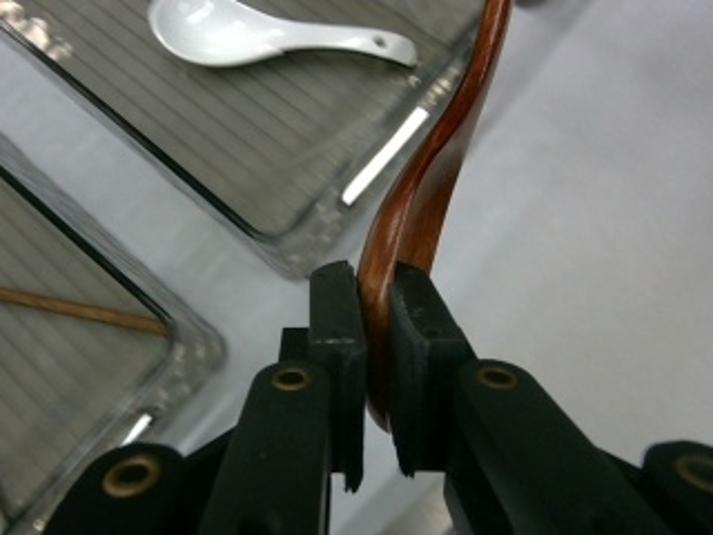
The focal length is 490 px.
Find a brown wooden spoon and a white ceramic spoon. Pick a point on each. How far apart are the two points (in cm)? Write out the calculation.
Brown wooden spoon: at (433, 168), depth ≈ 9.8 cm
White ceramic spoon: at (270, 36), depth ≈ 24.7 cm
Gap across the image ≈ 11.0 cm
Depth gap = 24.7 - 9.8 = 14.9 cm
Total distance = √(gap across the image² + depth gap²) = √(11.0² + 14.9²) = 18.5 cm
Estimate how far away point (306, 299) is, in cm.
23.3
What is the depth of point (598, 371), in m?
0.218
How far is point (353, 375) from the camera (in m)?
0.077
